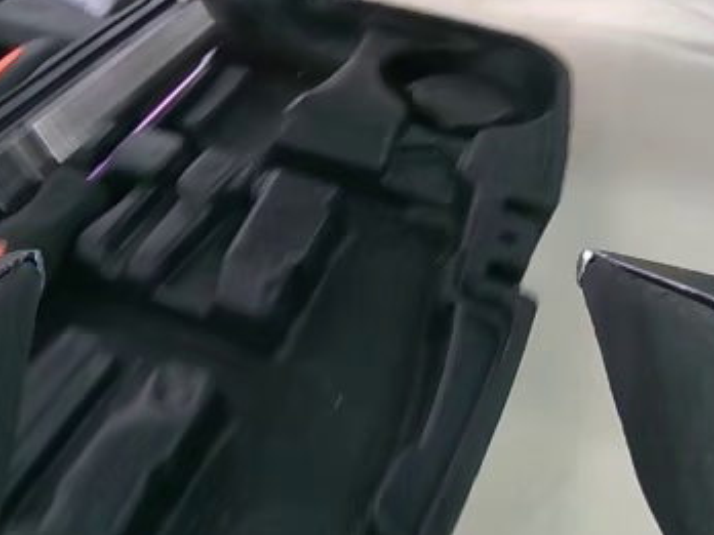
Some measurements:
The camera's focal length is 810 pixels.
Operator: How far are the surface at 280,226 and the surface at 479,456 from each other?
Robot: Around 8.0 centimeters
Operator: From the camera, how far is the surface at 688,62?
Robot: Around 35.3 centimeters
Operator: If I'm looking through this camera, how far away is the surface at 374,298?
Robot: Around 21.0 centimeters
